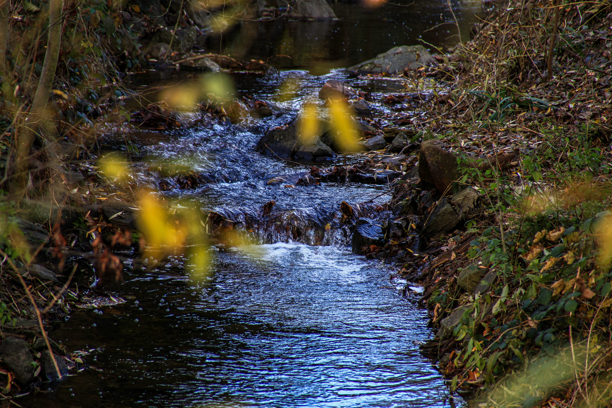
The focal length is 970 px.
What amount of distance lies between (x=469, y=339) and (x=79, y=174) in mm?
6332

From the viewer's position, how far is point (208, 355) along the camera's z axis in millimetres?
7395

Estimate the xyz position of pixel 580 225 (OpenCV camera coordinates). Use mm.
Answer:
(1688, 131, 5984)

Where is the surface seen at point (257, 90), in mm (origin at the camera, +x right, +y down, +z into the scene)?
(-1170, -2726, 23469)

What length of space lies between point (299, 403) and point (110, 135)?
11054mm

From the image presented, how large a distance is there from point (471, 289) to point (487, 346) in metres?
1.19

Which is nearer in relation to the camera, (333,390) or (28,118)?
(333,390)

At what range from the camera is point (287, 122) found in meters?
19.7

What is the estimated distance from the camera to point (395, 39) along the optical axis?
1517 inches

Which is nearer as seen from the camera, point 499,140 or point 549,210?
point 549,210

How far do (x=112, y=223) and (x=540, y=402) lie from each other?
21.8 ft

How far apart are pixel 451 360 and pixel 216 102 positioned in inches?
527

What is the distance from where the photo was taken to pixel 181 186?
1434 centimetres

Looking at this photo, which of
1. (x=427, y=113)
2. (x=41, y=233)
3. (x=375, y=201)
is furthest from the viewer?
(x=427, y=113)

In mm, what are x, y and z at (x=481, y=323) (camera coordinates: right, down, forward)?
(1276, 872, 7086)

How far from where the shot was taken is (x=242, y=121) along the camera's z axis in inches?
766

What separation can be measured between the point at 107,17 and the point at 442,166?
416 centimetres

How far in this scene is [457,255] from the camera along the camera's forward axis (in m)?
9.36

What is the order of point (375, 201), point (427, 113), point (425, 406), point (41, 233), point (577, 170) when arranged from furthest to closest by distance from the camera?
point (427, 113)
point (375, 201)
point (41, 233)
point (577, 170)
point (425, 406)

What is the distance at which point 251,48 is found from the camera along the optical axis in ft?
112

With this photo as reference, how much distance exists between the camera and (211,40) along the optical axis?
123ft

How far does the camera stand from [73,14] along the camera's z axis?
1009 cm
